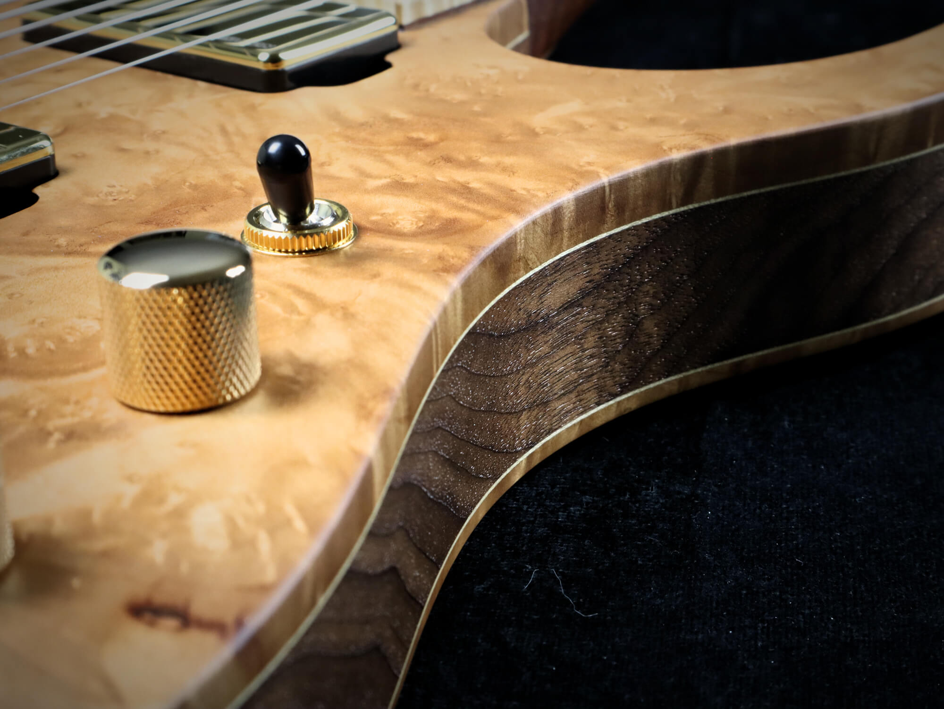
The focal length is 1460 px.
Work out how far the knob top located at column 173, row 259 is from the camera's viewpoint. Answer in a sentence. In this image, the depth of the knob top located at column 173, row 259 is roughly 173 mm.
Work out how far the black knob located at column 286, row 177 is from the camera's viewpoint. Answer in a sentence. In this image, the depth of the black knob located at column 286, row 177 is roughly 206 mm.
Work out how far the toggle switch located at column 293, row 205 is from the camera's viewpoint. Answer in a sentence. In this image, the depth of the toggle switch located at column 293, row 205 is roughly 211 mm.
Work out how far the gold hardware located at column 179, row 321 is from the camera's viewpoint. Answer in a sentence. In this image, the depth of the gold hardware located at column 179, row 321 is roughly 171 mm.
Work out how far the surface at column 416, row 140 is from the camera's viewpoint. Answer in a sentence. In this image, the depth of the surface at column 416, row 140 is roughly 259 mm.
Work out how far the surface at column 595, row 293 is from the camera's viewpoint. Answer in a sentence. In this image, the depth of the surface at column 595, row 293 is roughly 255 mm.
